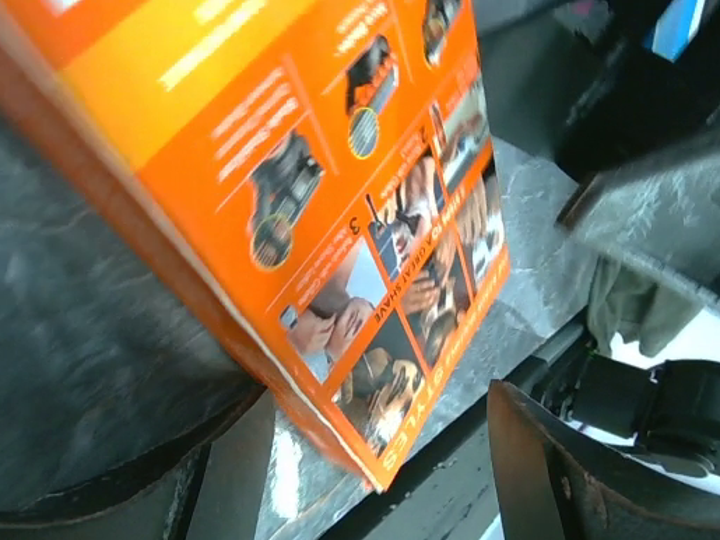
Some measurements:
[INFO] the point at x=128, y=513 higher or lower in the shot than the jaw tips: lower
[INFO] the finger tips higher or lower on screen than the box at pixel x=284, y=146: lower
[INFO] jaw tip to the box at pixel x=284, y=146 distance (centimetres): 7
